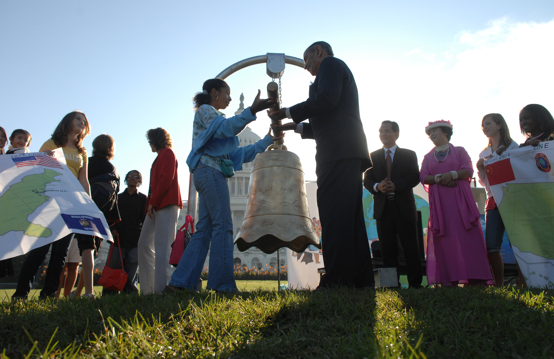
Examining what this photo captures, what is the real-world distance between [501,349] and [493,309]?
0.56 metres

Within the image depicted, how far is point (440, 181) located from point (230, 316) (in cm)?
320

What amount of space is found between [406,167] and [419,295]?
7.60ft

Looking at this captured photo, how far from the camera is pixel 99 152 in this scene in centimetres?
458

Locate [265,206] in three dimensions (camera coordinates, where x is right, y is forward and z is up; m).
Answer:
(-0.10, 3.21, -0.24)

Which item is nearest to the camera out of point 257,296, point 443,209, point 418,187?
point 257,296

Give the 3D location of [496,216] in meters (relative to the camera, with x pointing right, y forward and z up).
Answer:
(2.37, 3.91, -0.40)

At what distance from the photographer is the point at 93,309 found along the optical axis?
1.74 m

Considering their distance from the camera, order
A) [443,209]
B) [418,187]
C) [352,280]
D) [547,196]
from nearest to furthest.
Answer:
[352,280] → [547,196] → [443,209] → [418,187]

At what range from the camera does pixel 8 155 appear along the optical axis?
304 centimetres

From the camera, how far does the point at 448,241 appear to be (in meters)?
3.93

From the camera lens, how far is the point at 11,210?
2.44 m

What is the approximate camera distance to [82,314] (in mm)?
1643

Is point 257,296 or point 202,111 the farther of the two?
point 202,111

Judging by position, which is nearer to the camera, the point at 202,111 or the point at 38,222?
the point at 38,222

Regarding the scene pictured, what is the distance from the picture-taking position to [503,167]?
3.70m

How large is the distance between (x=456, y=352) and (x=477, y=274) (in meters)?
3.05

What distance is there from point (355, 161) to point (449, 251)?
1744 millimetres

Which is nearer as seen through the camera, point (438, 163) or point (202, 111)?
point (202, 111)

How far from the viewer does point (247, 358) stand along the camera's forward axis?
1108mm

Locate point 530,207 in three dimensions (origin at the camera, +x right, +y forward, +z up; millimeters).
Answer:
(2406, 3439, -269)

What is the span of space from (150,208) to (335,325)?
3.12 m

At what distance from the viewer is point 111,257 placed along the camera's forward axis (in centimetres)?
514
